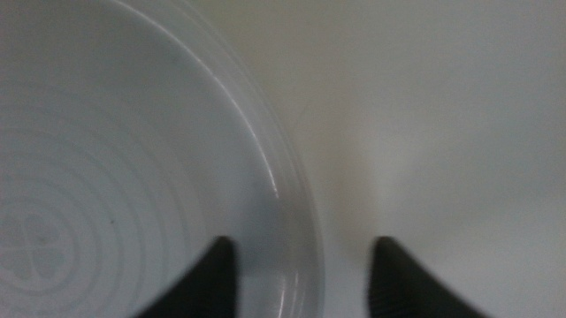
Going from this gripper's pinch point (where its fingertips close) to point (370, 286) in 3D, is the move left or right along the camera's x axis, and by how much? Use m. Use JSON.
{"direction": "right", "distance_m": 0.019}

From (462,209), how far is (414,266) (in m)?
0.049

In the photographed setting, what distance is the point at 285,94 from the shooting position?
0.430 feet

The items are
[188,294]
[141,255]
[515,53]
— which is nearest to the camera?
[188,294]

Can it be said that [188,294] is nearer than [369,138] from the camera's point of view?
Yes

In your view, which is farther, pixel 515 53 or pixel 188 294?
pixel 515 53

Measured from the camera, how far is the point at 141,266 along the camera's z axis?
0.148 meters

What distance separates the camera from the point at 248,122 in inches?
5.14

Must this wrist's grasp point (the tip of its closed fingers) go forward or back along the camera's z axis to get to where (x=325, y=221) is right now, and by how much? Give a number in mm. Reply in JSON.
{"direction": "forward", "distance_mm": 21}

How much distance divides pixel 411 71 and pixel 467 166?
36 millimetres

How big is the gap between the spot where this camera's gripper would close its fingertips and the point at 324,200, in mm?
27

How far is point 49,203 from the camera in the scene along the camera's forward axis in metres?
0.142

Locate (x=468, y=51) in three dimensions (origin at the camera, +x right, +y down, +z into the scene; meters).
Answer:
(0.058, -0.034, 0.125)

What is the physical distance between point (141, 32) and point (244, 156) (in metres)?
0.053

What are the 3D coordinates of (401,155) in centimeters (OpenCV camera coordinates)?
(3.9, -0.1, 13.3)

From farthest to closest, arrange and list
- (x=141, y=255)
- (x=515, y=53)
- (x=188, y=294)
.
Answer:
1. (x=141, y=255)
2. (x=515, y=53)
3. (x=188, y=294)

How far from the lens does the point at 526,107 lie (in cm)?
12.7

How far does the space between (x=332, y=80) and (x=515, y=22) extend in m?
0.058

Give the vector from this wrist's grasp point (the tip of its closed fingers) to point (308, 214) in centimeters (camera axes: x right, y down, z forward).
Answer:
(0.2, -1.3, 1.9)

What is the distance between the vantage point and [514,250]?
13.6cm

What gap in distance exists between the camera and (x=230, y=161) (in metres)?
0.136

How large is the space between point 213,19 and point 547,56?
10.5cm

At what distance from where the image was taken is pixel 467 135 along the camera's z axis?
130mm

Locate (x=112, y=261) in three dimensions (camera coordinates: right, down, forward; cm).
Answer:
(-6.1, 3.7, 14.4)

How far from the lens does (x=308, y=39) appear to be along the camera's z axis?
0.422 feet

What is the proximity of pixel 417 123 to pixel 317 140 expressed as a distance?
0.108 feet
